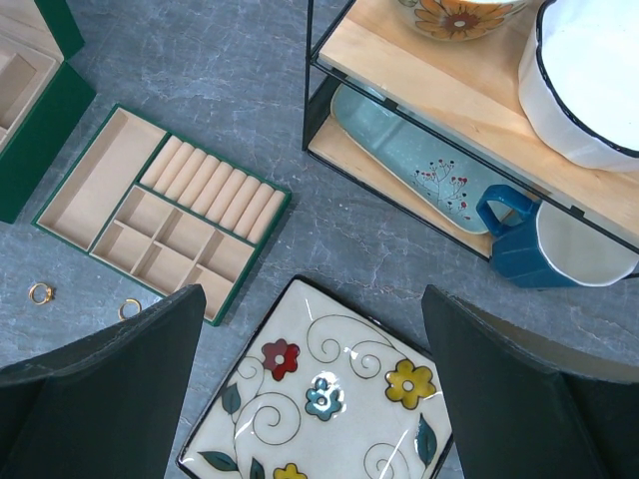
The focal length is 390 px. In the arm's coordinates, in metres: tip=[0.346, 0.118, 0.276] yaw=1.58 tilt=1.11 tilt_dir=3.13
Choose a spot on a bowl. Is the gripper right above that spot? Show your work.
Bowl: at (446, 20)
Going straight down, the gripper lands at: (305, 320)
Gap right in the image: about 0.084 m
Gap up in the image: about 0.170 m
Image right, in the arm's axes = (cos(yaw), sin(yaw)) = (cos(1.58), sin(1.58)) = (-0.009, 1.000)
Image up, in the arm's axes = (-sin(yaw), cos(yaw)) = (-1.000, -0.009)
Move = gap right * image right + gap up * image up = 0.084 * (-0.009, 1.000) + 0.170 * (-1.000, -0.009) = (-0.171, 0.082) m
Goal = tip + move = (0.346, 0.118) + (-0.171, 0.082) = (0.175, 0.200) m
Length of the move = sqrt((-0.171)^2 + 0.082^2) = 0.190 m
Lined up (within 0.02 m)? 0.190 >= 0.02, so no
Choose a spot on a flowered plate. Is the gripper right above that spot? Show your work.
Flowered plate: at (324, 398)
Going straight down, the gripper lands at: (305, 320)
Gap right in the image: about 0.018 m
Gap up in the image: about -0.074 m
Image right, in the arm's axes = (cos(yaw), sin(yaw)) = (cos(1.58), sin(1.58)) = (-0.009, 1.000)
Image up, in the arm's axes = (-sin(yaw), cos(yaw)) = (-1.000, -0.009)
Move = gap right * image right + gap up * image up = 0.018 * (-0.009, 1.000) + (-0.074) * (-1.000, -0.009) = (0.074, 0.019) m
Goal = tip + move = (0.346, 0.118) + (0.074, 0.019) = (0.420, 0.137) m
Length of the move = sqrt(0.074^2 + 0.019^2) = 0.076 m
Lined up (within 0.02 m)? 0.076 >= 0.02, so no
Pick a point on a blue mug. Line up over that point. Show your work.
Blue mug: at (551, 249)
Going straight down, the gripper lands at: (305, 320)
Gap right in the image: about 0.187 m
Gap up in the image: about 0.046 m
Image right, in the arm's axes = (cos(yaw), sin(yaw)) = (cos(1.58), sin(1.58)) = (-0.009, 1.000)
Image up, in the arm's axes = (-sin(yaw), cos(yaw)) = (-1.000, -0.009)
Move = gap right * image right + gap up * image up = 0.187 * (-0.009, 1.000) + 0.046 * (-1.000, -0.009) = (-0.048, 0.187) m
Goal = tip + move = (0.346, 0.118) + (-0.048, 0.187) = (0.298, 0.305) m
Length of the move = sqrt((-0.048)^2 + 0.187^2) = 0.193 m
Already lined up (within 0.02 m)? 0.193 >= 0.02, so no
